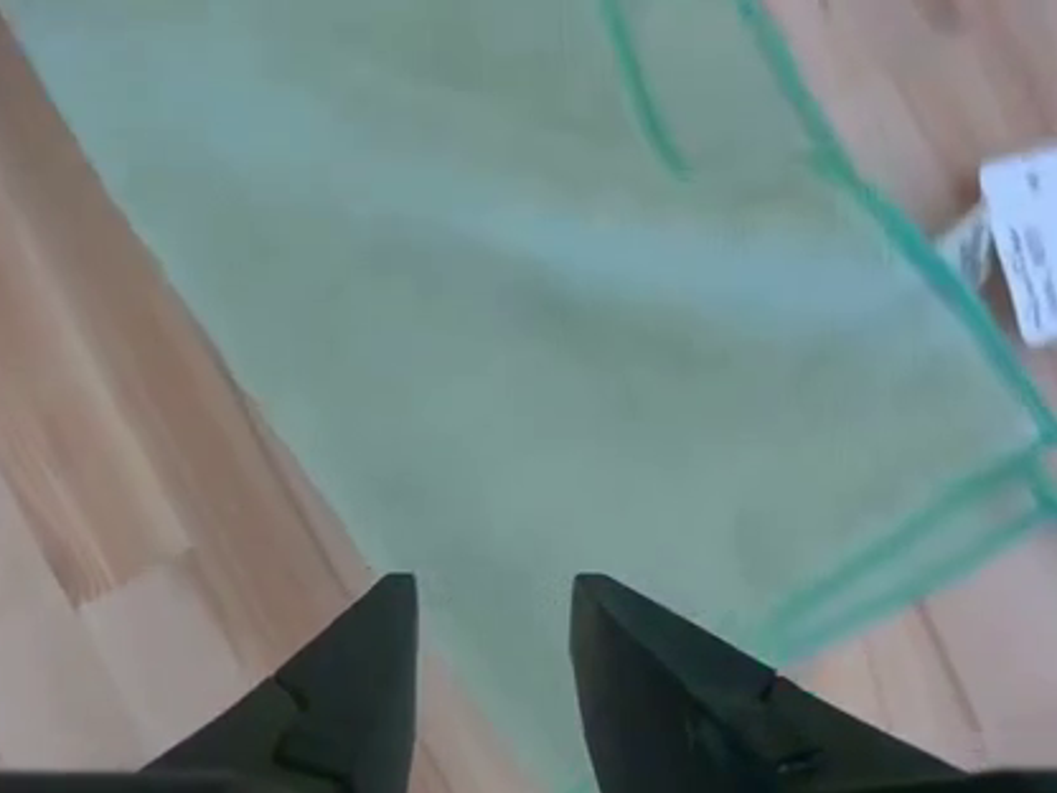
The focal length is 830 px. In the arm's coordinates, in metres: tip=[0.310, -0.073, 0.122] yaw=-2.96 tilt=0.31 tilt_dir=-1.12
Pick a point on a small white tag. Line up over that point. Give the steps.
Small white tag: pixel (1035, 181)
Where the gripper would land: (487, 498)
Gap right in the picture ≈ 0.151 m
Gap up in the picture ≈ 0.089 m
Picture right, in the arm's axes = (cos(yaw), sin(yaw)) = (cos(-2.96), sin(-2.96)) = (-0.984, -0.181)
Picture up, in the arm's axes = (-sin(yaw), cos(yaw)) = (0.181, -0.984)
Move = gap right × picture right + gap up × picture up = 0.151 × (-0.984, -0.181) + 0.089 × (0.181, -0.984) = (-0.132, -0.115) m
New position = tip + move = (0.310, -0.073) + (-0.132, -0.115) = (0.178, -0.188) m
Distance to move = √((-0.132)² + (-0.115)²) = 0.175 m
Lined up already (within 0.02 m)? 0.175 ≥ 0.02, so no
